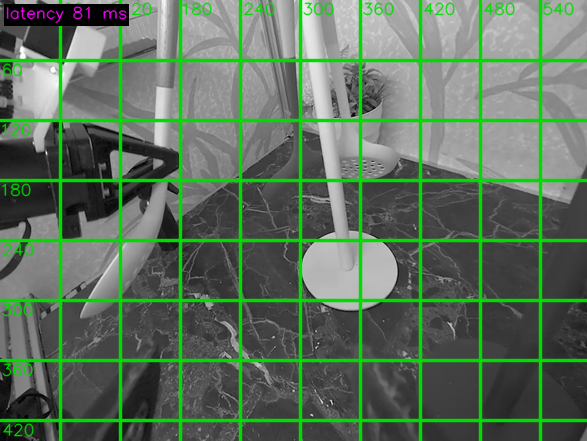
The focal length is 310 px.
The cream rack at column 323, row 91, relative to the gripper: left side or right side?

Right

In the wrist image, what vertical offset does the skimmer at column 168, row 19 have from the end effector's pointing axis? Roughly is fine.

3 inches up

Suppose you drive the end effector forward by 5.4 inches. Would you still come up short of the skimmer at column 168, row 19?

Yes

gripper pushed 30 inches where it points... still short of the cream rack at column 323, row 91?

No

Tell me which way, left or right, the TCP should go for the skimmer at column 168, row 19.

Left

